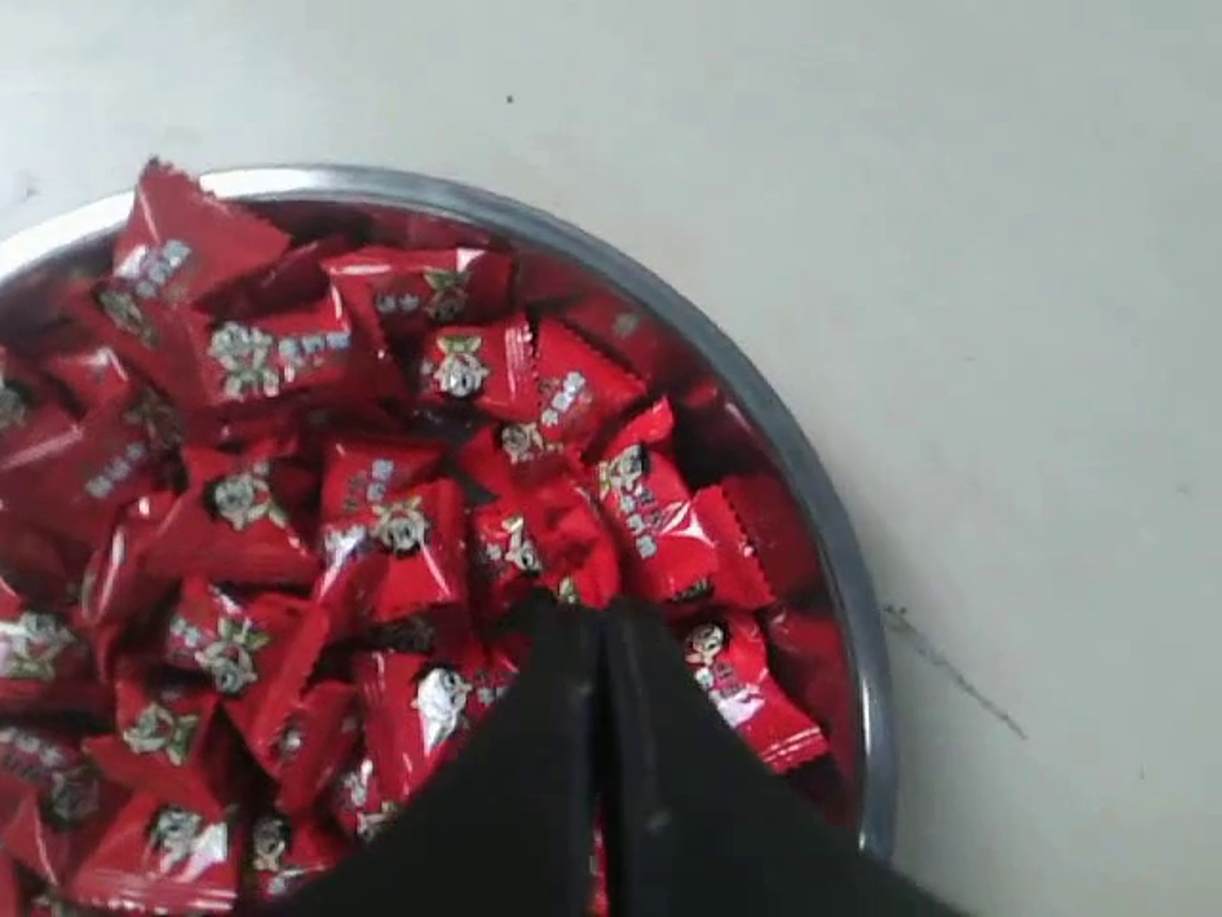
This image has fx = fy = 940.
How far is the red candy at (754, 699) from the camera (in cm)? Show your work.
Actual size: about 3.5 cm
Opposite edges: (706, 620), (796, 767)
Size in pixels = sqrt((796 - 706)^2 + (767 - 620)^2) = 172 px
Depth = focal length * actual size / size in pixels = 940 * 3.5 / 172 = 19.1 cm
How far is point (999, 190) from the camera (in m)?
0.248
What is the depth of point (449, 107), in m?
0.249
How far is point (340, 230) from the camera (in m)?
0.207
